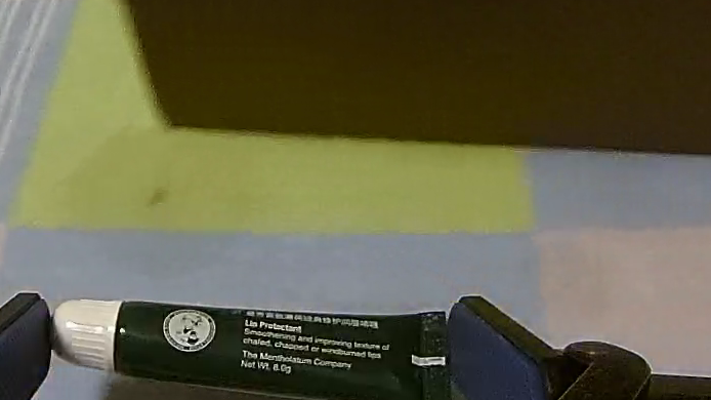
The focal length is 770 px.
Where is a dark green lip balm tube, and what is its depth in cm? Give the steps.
Pixel: (323, 356)
Opposite edges: (56, 349), (445, 362)
Apparent size = √((445 − 56)² + (362 − 349)²) = 389 px
Physical size ≈ 7.2 cm
Depth = focal length × physical size / apparent size = 770 × 7.2 / 389 = 14.3 cm
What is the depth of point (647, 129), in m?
0.200
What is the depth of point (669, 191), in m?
0.200
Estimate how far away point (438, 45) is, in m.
0.187
